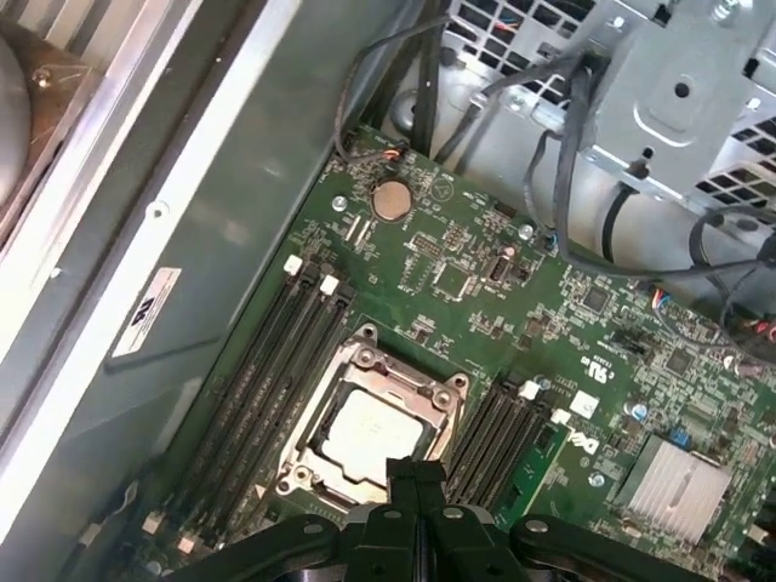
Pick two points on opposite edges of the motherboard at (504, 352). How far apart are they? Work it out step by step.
True span ≈ 28.8 cm
Edges: (224, 350), (738, 355)
Span in pixels = sqrt((738 - 224)^2 + (355 - 350)^2) = 514 px
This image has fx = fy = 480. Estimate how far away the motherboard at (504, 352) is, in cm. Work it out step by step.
Depth = focal length * true span / span in pixels = 480 * 28.8 / 514 = 26.9 cm
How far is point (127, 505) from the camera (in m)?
0.242
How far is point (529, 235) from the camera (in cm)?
26.3
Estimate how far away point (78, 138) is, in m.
0.278
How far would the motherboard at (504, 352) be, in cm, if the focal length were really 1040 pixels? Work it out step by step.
Depth = focal length * true span / span in pixels = 1040 * 28.8 / 514 = 58.3 cm
